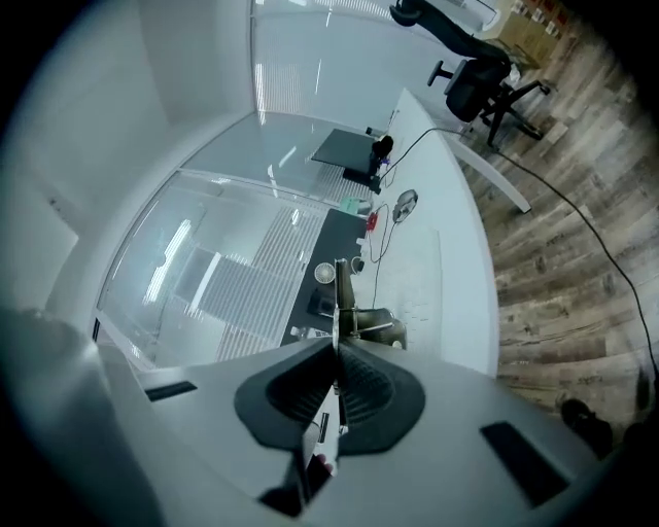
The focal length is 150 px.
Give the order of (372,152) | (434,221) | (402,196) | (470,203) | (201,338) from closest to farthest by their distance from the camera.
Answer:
1. (470,203)
2. (434,221)
3. (402,196)
4. (201,338)
5. (372,152)

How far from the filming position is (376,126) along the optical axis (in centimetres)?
133.1

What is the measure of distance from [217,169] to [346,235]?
1.125 m

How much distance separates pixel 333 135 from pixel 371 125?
68.5cm

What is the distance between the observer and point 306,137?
1.244 metres

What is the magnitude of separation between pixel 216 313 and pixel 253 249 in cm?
37.1

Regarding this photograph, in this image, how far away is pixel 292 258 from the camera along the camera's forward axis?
0.780 m

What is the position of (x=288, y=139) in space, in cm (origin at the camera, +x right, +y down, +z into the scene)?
(-40.8, -113.6, 119.8)

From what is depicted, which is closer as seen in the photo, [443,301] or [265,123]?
[443,301]

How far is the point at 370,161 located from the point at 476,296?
1.084m

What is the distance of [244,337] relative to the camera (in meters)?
0.610

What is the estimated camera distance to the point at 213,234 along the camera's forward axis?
766 mm

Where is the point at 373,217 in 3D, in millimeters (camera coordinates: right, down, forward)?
(205, -223, 758)

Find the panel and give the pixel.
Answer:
(338,297)

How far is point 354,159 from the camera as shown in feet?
3.017

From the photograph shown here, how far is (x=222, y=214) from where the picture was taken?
0.820m

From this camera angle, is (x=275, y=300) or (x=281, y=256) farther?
(x=281, y=256)

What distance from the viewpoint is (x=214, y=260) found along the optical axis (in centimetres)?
71.6
